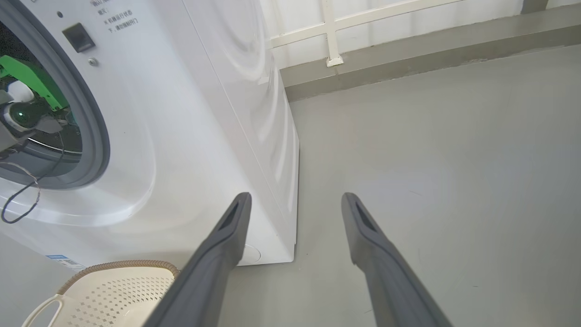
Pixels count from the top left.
<question>From this vantage point, how far off is the washing machine at (188, 135)?</question>
<answer>The camera depth at the washing machine at (188, 135) is 236 mm.</answer>
<question>From this vantage point, how far off is the grey gasket at (97, 135)?</question>
<answer>The camera depth at the grey gasket at (97, 135) is 263 mm.</answer>
<question>From this vantage point, how far off is the surface at (54, 240)?</question>
<answer>The camera depth at the surface at (54, 240) is 422 mm.</answer>
<question>From this vantage point, how far off is the surface at (334, 75)?</question>
<answer>The camera depth at the surface at (334, 75) is 875 mm.</answer>
<question>From this vantage point, how far off is the surface at (284, 285)?</question>
<answer>The camera depth at the surface at (284, 285) is 424 mm.</answer>
<question>From this vantage point, how far off is the surface at (211, 84)?</question>
<answer>The camera depth at the surface at (211, 84) is 227 mm.</answer>
